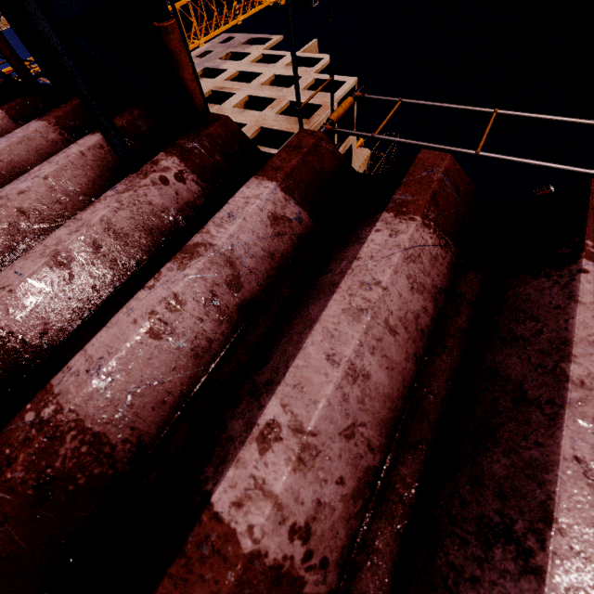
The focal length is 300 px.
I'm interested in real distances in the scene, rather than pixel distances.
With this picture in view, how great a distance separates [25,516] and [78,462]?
118 mm

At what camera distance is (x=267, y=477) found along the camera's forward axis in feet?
1.80

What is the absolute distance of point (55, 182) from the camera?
4.26ft

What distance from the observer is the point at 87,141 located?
4.64 feet

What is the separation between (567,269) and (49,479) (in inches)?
50.8

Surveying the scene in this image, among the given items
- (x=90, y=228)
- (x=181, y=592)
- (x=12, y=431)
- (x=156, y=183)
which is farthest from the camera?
(x=156, y=183)

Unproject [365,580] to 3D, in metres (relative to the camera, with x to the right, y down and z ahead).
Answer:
(0.13, 0.53, 0.56)

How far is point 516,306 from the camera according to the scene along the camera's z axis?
767 millimetres

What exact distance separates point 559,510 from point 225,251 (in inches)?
36.1

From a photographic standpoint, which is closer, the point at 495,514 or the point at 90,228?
the point at 495,514

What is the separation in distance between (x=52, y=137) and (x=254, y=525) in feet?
6.85

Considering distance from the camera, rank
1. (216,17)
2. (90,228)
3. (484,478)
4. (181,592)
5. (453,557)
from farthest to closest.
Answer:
(216,17) → (90,228) → (484,478) → (453,557) → (181,592)

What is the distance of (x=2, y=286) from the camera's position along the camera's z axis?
0.92 metres

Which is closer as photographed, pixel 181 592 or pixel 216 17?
pixel 181 592

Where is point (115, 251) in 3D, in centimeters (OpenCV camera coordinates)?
(-65, -16, 107)

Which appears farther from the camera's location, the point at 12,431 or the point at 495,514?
the point at 12,431

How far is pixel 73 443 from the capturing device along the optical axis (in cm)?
66

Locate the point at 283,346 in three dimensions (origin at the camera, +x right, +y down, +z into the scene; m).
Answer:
(-0.03, 0.13, 0.76)

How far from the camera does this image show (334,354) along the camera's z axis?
67 centimetres

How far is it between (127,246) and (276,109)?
2496 centimetres

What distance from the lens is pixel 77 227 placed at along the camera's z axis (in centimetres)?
104

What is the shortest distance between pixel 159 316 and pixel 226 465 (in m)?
0.42

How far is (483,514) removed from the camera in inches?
21.0
